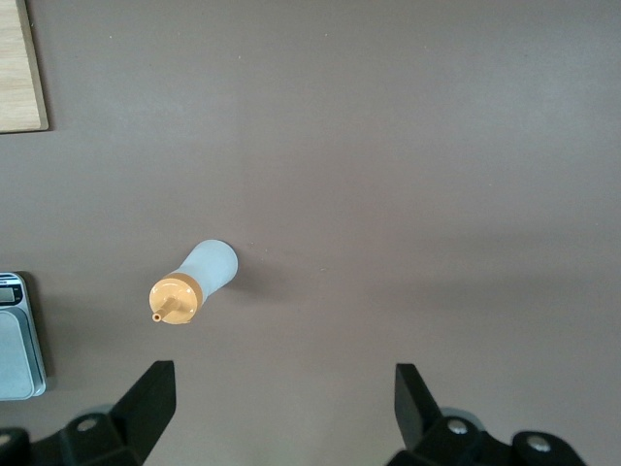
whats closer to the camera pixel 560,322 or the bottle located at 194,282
The bottle located at 194,282.
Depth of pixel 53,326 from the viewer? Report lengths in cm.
58.9 cm.
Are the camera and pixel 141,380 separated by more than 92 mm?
Yes.
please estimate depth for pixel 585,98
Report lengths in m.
0.496 m.
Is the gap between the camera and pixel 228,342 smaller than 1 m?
Yes.
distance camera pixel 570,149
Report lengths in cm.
50.9 cm.
